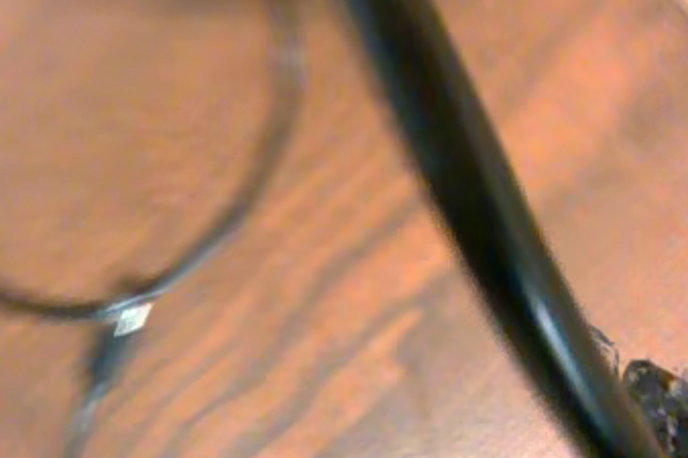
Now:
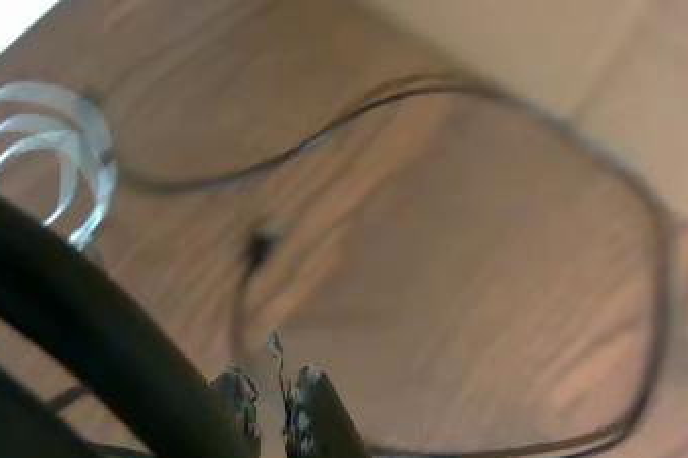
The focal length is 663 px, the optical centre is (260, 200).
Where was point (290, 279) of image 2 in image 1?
[295, 394]
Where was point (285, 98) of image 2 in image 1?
[310, 20]
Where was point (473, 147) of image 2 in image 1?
[673, 163]
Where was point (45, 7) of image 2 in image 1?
out of view
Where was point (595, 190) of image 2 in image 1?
out of view
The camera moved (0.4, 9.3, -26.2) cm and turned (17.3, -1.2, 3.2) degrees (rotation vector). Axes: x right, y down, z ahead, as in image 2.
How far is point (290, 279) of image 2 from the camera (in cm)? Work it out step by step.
Same point in image 1: (295, 394)
Lens distortion: small
Corrected for the turn = (295, 394) rotated by (-17.3, 1.2, -3.2) degrees = (334, 638)
Shift in y = 638 - 279 = 359 px
Pixels from centre = 638 - 200 = 438 px
Depth = (focal length * move down - pixels from centre * move ahead) / shift = (663 * 9.3 - 438 * (-26.2)) / 359 = (6165.9 - (-11475.6)) / 359 = 17641.5 / 359 = 49.1 cm
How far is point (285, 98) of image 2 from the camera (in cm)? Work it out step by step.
Same point in image 1: (310, 20)
Lens distortion: small
Corrected for the turn = (310, 20) rotated by (-17.3, 1.2, -3.2) degrees = (318, 221)
Shift in y = 221 - 98 = 123 px
Pixels from centre = 221 - 200 = 21 px
Depth = (focal length * move down - pixels from centre * move ahead) / shift = (663 * 9.3 - 21 * (-26.2)) / 123 = (6165.9 - (-550.2)) / 123 = 6716.1 / 123 = 54.6 cm
